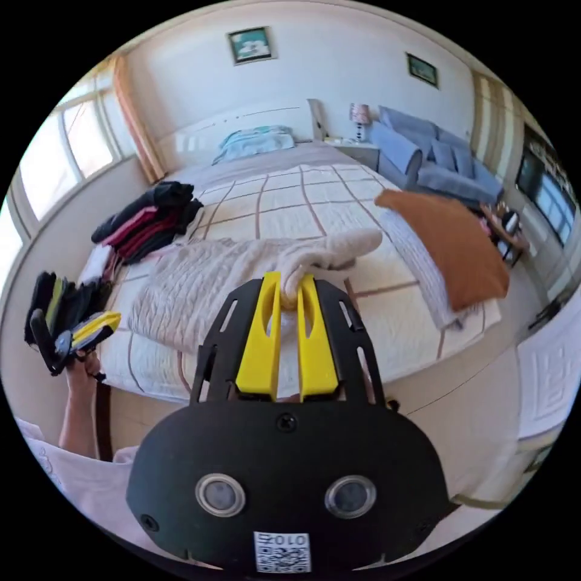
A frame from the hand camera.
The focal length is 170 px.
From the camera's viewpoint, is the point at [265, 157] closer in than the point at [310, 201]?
No
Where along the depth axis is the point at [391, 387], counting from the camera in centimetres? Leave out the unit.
74.5
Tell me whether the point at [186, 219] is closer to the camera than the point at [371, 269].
No
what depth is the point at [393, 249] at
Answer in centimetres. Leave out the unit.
40.7
